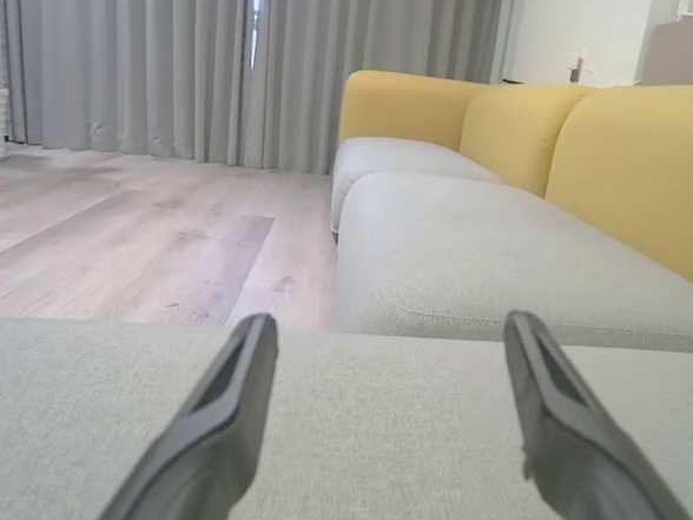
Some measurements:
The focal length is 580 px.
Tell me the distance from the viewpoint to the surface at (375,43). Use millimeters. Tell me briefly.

From the lens, the surface at (375,43) is about 3573 millimeters away.

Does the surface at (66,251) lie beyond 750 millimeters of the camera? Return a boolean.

true

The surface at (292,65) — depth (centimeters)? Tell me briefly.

In this image, the depth of the surface at (292,65) is roughly 361 centimeters.

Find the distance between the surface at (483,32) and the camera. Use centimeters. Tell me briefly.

In camera coordinates, the surface at (483,32) has a depth of 357 centimeters.

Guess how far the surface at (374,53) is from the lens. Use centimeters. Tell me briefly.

From the lens, the surface at (374,53) is about 359 centimeters away.

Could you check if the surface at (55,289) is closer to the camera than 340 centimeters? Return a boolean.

true

